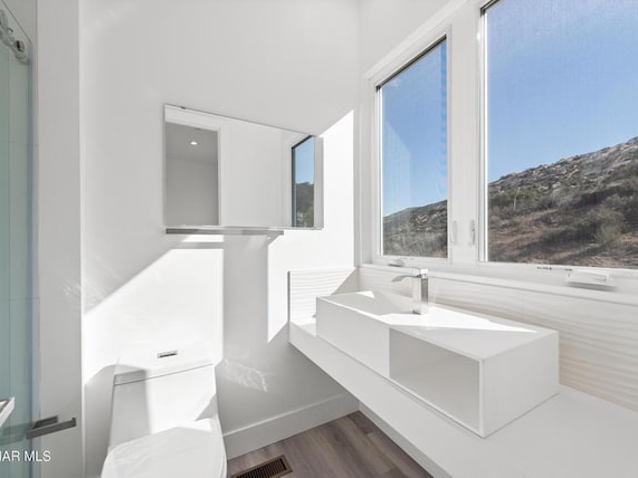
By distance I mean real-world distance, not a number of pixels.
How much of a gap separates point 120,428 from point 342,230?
145cm

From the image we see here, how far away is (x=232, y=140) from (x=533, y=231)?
1.48m

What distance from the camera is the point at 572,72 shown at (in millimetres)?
1046

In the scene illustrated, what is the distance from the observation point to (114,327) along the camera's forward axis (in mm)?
1368

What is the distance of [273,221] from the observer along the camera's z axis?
1.71 metres

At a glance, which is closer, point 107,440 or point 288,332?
point 107,440

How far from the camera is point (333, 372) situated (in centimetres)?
135

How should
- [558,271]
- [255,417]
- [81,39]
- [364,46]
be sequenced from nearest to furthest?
[558,271] < [81,39] < [255,417] < [364,46]

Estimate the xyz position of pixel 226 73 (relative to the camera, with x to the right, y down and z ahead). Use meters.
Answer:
(-0.49, -0.89, 1.62)

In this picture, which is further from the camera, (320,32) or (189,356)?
(320,32)

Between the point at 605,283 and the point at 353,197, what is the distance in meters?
1.36

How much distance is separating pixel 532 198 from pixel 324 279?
3.80ft

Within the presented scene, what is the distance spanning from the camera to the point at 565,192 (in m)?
1.08

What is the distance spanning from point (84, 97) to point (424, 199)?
66.3 inches

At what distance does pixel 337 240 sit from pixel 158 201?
1039 millimetres

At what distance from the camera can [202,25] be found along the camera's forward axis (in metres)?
1.56

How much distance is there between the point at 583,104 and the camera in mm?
1020

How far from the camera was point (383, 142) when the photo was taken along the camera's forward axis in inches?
77.8

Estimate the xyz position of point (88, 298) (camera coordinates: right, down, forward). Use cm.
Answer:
(-99, 26, 132)

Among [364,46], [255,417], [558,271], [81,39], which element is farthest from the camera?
[364,46]

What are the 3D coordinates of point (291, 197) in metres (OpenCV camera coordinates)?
(-0.16, -0.25, 1.78)

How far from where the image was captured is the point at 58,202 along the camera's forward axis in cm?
122

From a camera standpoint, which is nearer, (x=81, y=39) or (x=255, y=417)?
(x=81, y=39)
